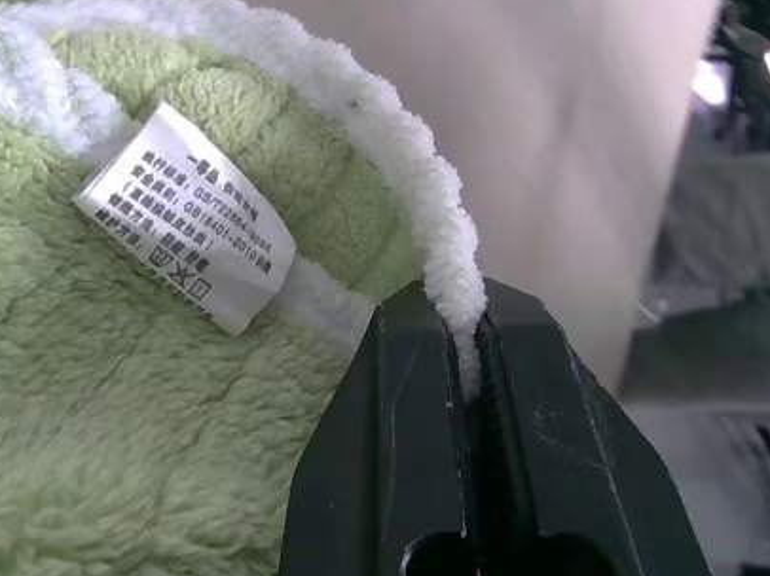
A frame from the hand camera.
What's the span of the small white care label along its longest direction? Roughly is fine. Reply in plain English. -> I'd put the small white care label at 3 cm.
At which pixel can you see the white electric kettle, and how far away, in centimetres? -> There isn't a white electric kettle in this view.
